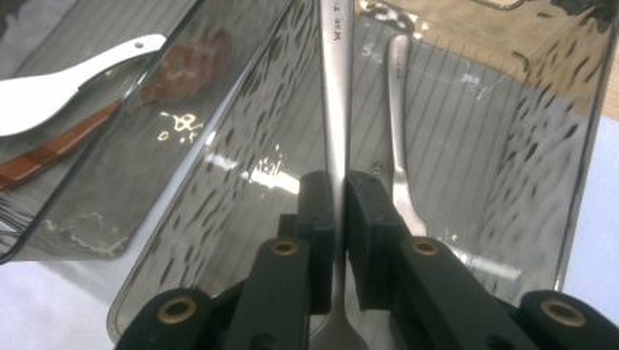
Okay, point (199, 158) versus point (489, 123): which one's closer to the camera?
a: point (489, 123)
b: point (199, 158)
b
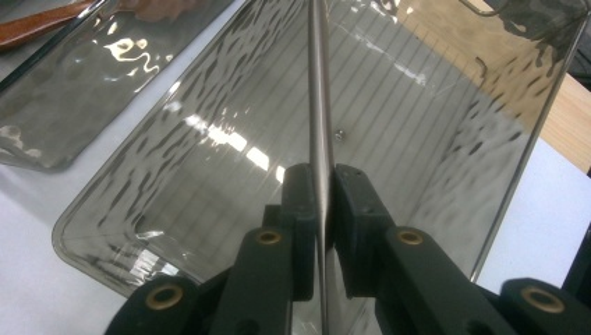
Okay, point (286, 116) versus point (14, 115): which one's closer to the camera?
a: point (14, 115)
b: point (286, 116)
a
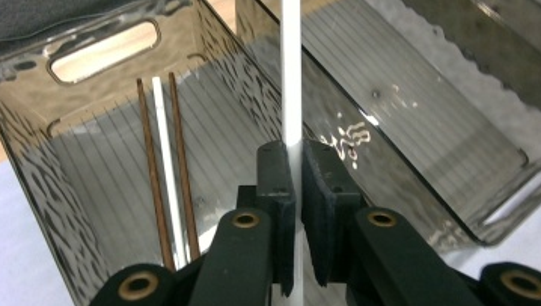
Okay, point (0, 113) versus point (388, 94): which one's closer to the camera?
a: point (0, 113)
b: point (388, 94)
a
